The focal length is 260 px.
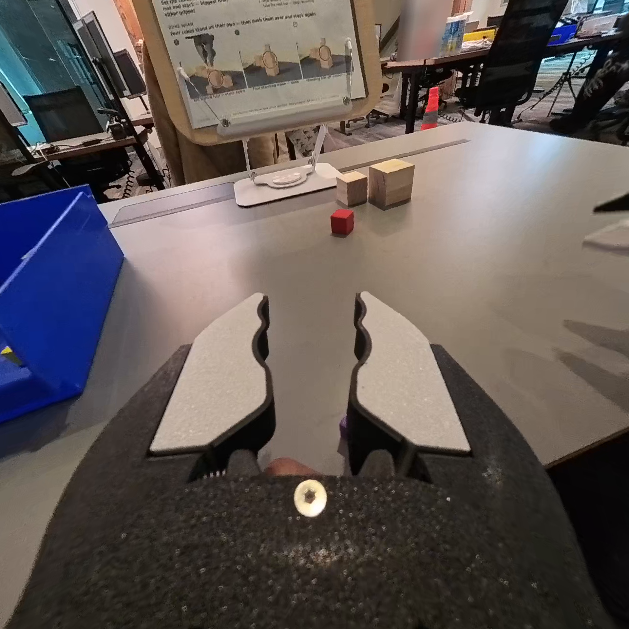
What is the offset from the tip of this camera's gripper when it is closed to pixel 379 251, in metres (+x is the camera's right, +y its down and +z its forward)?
(0.085, -0.071, 0.195)

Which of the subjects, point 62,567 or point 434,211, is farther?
point 434,211

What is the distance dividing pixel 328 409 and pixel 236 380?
134 millimetres

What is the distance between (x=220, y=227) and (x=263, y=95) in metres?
0.208

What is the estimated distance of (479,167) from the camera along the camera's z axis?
19.67 inches

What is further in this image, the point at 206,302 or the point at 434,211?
the point at 434,211

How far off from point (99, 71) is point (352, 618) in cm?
233.1

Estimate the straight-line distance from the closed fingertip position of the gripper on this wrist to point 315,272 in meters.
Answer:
0.186

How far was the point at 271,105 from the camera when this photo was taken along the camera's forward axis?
408 mm

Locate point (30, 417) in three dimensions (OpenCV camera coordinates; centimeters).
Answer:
(-24.1, 8.8, 22.4)

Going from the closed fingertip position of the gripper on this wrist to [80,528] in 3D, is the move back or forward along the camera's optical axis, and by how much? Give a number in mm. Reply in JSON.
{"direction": "back", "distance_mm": 95}

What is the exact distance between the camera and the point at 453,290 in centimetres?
27.1

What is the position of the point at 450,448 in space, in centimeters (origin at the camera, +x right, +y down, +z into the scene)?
(3.1, 3.1, 6.1)

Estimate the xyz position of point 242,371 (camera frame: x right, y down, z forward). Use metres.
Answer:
(-0.022, 0.017, 0.081)

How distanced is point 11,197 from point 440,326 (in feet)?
6.996

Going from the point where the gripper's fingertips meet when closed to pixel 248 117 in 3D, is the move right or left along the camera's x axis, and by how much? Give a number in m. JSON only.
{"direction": "left", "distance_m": 0.097}

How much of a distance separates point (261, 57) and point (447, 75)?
15.709ft

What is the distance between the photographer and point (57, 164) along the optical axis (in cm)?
204.8

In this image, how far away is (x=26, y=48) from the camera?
12.696 ft

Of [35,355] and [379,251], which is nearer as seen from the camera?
[35,355]

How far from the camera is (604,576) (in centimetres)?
21.0

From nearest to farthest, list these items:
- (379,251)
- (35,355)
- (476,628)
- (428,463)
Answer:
(476,628) → (428,463) → (35,355) → (379,251)

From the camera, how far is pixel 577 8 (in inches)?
105.74

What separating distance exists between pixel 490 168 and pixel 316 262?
1.349 feet

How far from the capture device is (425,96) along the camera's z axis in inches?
175.81

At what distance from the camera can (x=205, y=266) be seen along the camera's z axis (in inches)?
14.40

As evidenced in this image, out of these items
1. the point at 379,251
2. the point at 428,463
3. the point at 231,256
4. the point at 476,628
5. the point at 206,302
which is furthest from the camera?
the point at 231,256
